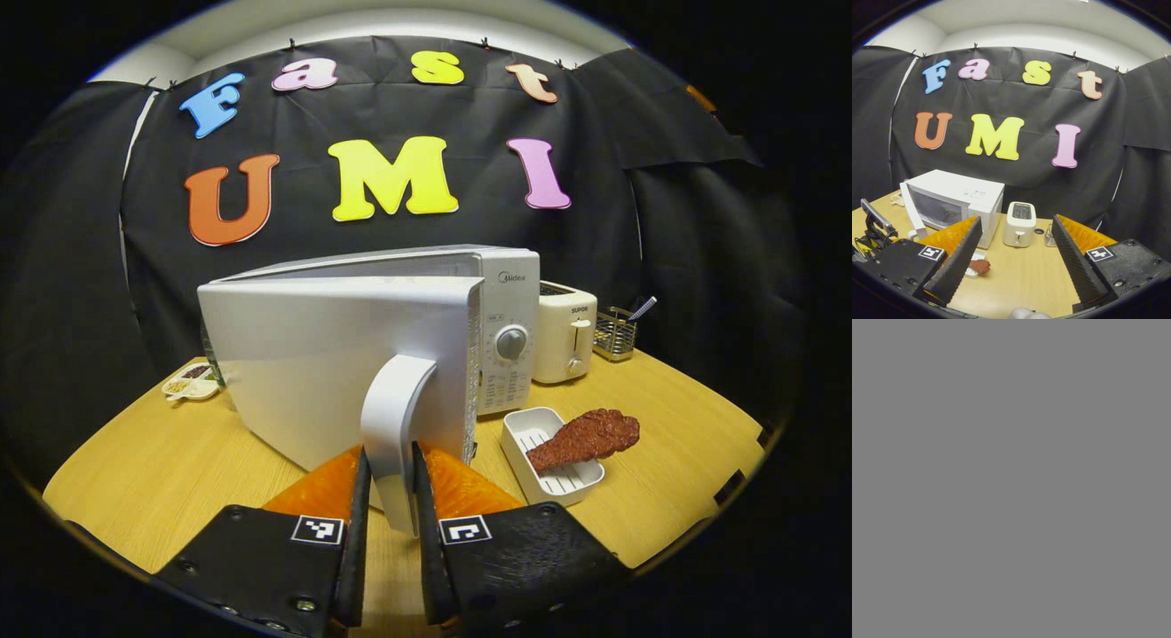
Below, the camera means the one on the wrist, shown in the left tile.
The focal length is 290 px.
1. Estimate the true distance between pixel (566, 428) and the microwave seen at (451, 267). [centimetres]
roughly 23.3 centimetres
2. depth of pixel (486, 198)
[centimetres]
Maybe 73.7 centimetres.
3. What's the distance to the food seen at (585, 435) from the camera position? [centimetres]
The food seen at (585, 435) sits about 23.1 centimetres away.
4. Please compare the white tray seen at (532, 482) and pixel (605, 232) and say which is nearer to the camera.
The nearer one is the white tray seen at (532, 482).
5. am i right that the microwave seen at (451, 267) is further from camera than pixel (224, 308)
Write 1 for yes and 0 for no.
1
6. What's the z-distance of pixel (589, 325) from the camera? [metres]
It's 0.392 metres away.
